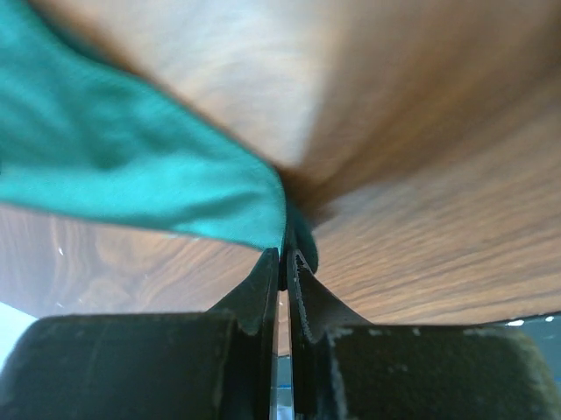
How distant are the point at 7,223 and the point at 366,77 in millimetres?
336

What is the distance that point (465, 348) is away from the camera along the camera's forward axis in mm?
32

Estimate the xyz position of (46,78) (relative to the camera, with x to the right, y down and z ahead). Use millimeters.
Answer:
(-102, -58, 144)

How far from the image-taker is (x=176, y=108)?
13.5cm

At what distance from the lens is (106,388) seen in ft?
0.10

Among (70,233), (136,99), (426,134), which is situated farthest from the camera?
(70,233)

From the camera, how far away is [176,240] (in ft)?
0.74

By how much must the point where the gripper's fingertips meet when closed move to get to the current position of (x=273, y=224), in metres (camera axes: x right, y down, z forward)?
(-0.006, -0.013, 0.024)

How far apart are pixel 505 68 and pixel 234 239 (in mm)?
142

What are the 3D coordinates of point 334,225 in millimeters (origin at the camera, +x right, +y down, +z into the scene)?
(22, 5, 164)

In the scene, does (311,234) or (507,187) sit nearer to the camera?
(507,187)

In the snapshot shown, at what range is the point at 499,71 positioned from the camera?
9.3 centimetres

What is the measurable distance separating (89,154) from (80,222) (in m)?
0.10

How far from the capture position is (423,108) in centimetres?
10.7

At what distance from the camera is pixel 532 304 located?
165 millimetres

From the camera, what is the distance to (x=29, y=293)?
19.53 inches

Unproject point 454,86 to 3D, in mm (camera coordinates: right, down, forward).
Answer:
(49, -38, 99)

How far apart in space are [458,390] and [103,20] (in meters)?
0.14

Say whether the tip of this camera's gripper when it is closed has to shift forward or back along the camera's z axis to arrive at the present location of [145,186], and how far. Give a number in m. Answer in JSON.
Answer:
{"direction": "forward", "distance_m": 0.031}

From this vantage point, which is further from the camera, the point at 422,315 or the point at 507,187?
the point at 422,315

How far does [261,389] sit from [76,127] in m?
0.16

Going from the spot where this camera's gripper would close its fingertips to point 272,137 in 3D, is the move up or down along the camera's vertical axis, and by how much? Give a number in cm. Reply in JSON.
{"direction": "up", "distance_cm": 4.8}

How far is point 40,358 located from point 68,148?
0.18 meters

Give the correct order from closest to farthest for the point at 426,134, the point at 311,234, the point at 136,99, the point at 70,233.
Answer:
the point at 426,134 → the point at 136,99 → the point at 311,234 → the point at 70,233

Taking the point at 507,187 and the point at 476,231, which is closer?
the point at 507,187

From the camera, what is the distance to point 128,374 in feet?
0.10

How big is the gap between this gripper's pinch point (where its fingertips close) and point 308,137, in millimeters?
52
